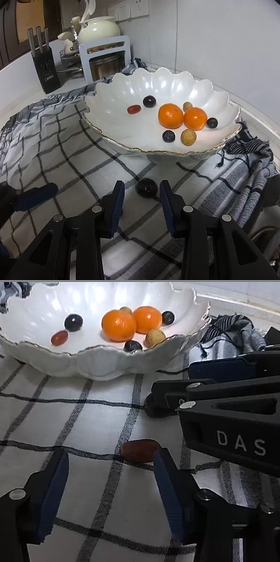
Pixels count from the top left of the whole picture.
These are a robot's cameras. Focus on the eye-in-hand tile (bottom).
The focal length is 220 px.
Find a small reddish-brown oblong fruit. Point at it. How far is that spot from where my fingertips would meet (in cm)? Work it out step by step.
Where the fingertips would meet: at (110, 453), depth ~ 13.1 cm
Small reddish-brown oblong fruit: at (140, 449), depth ~ 16.5 cm
Ahead = object depth - fingertip depth = 16.5 - 13.1 = 3.4 cm
Right of the fingertips ~ 2.3 cm
Down from the fingertips ~ 0.6 cm
Total distance = sqrt(ahead**2 + right**2 + down**2) = sqrt(3.4**2 + 2.3**2 + 0.6**2) = 4.1 cm
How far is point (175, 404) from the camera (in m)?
0.130
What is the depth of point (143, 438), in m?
0.186
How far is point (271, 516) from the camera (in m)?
0.054
